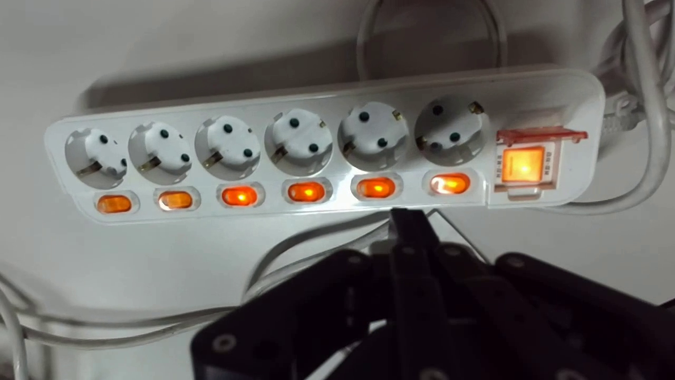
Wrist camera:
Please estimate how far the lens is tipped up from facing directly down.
~23 degrees.
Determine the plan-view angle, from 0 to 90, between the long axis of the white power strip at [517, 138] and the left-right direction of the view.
~6 degrees.
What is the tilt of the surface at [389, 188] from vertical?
~89 degrees.
